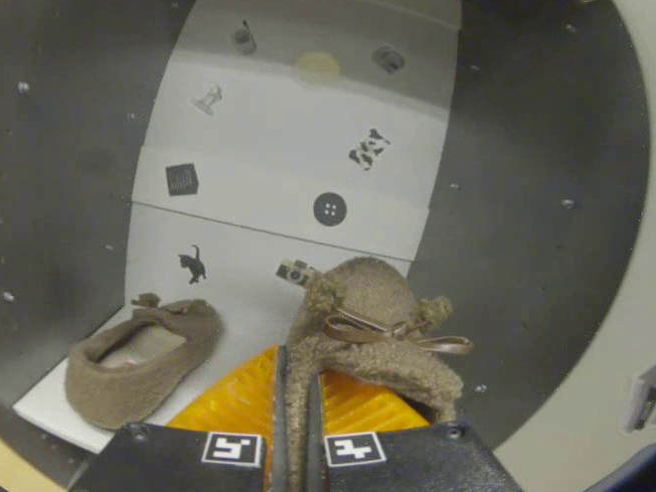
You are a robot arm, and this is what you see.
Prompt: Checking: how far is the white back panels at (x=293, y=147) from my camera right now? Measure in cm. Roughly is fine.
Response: I'd estimate 32cm.

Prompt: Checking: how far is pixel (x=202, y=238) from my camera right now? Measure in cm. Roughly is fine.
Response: I'd estimate 33cm.

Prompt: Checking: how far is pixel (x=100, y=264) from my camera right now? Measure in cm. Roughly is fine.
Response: I'd estimate 27cm.

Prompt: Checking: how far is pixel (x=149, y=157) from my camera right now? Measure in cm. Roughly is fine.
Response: I'd estimate 30cm.

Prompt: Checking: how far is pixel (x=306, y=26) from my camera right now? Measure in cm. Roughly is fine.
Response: I'd estimate 28cm.

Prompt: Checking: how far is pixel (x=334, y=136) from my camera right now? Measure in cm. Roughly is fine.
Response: I'd estimate 32cm.

